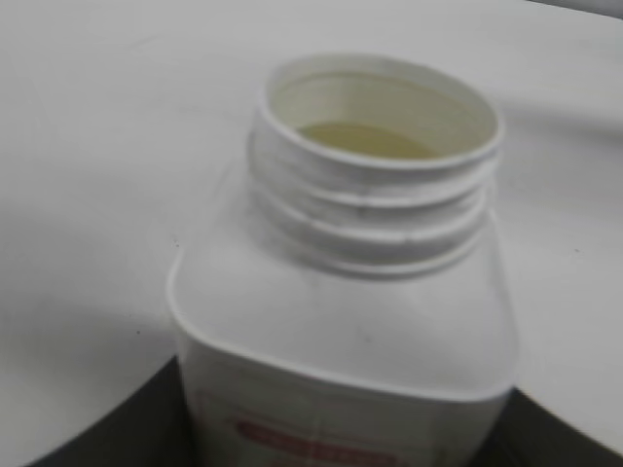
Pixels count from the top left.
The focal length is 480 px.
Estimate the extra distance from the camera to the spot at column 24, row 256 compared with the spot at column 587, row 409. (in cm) 2.1 cm
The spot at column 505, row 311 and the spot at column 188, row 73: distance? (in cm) 19.3 cm
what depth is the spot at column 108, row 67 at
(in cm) 25.0 cm
